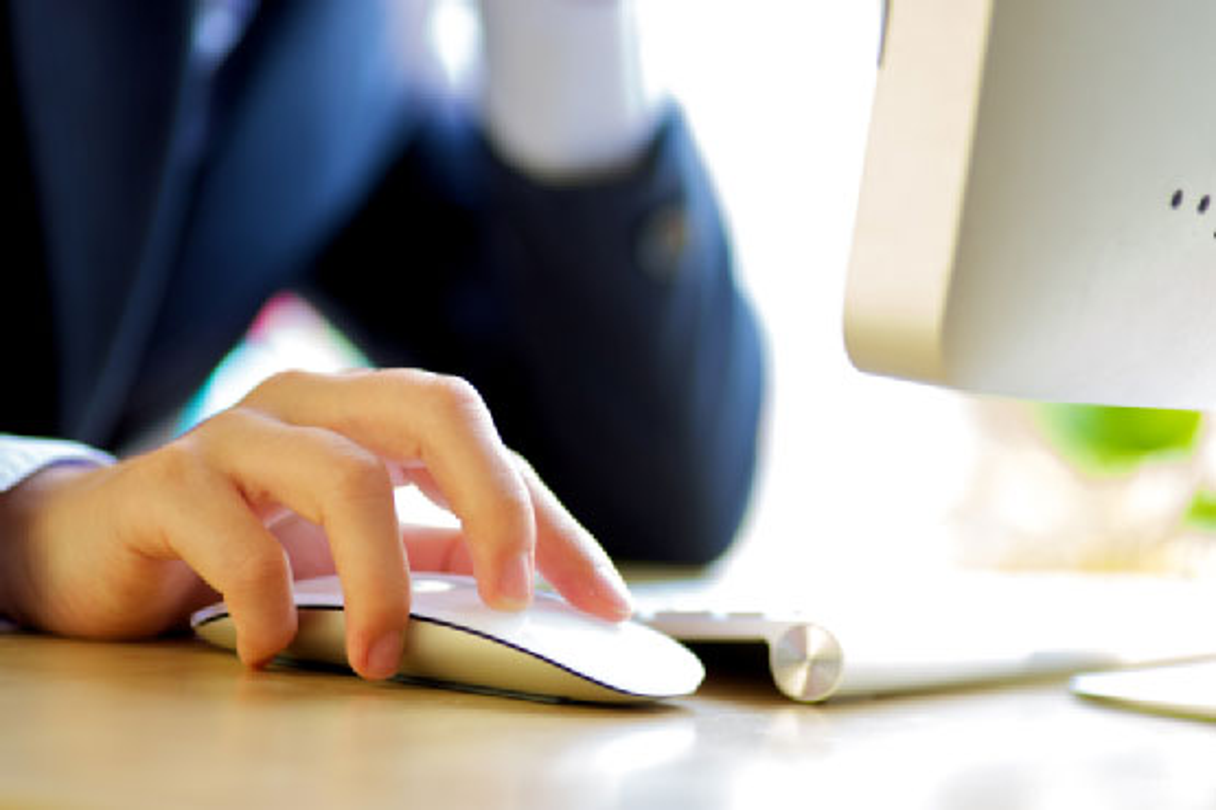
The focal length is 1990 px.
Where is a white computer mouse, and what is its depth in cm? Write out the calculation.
Pixel: (494, 644)
Edges: (196, 614), (704, 670)
Size in pixels = √((704 - 196)² + (670 - 614)²) = 511 px
True size ≈ 10.8 cm
Depth = focal length · true size / size in pixels = 1990 · 10.8 / 511 = 42.1 cm
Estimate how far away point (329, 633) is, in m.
0.44
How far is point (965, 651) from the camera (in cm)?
45.8
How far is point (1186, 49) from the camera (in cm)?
44.8
